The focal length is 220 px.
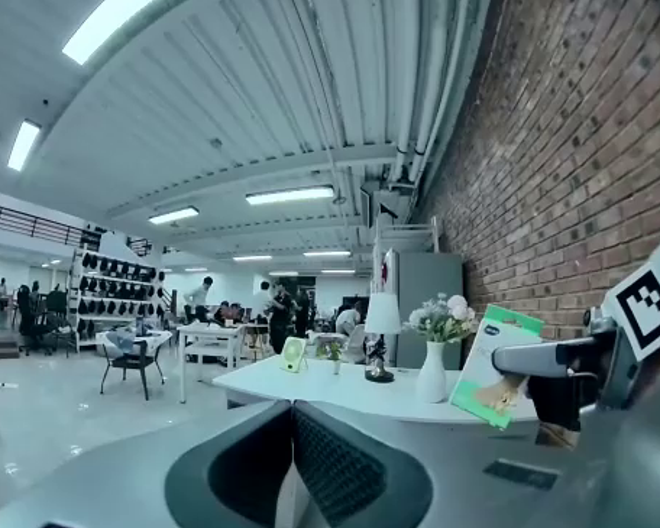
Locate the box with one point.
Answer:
[492,376]

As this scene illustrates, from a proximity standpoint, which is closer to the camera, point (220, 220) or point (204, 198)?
point (204, 198)

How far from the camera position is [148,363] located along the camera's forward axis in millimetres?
1706

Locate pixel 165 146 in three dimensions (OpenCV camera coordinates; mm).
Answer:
(-1895, -1500, 2075)

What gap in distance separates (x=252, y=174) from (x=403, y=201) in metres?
2.040

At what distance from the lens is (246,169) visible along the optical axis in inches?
104.96

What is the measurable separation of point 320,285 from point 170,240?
3694 millimetres

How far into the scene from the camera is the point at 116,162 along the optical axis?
2.062 meters

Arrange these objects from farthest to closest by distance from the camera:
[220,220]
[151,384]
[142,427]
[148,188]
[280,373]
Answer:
[220,220] → [148,188] → [151,384] → [142,427] → [280,373]

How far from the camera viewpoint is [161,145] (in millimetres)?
2032

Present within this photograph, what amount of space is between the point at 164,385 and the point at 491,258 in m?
3.376

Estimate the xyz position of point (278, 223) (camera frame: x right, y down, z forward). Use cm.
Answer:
(-104.1, -85.4, 444.4)

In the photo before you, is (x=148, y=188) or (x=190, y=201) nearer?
(x=148, y=188)

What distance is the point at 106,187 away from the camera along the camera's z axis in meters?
2.476

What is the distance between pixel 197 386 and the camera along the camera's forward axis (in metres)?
2.038

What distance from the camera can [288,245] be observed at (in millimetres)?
4760

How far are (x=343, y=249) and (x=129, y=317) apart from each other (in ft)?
15.683

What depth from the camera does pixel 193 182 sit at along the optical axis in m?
2.820
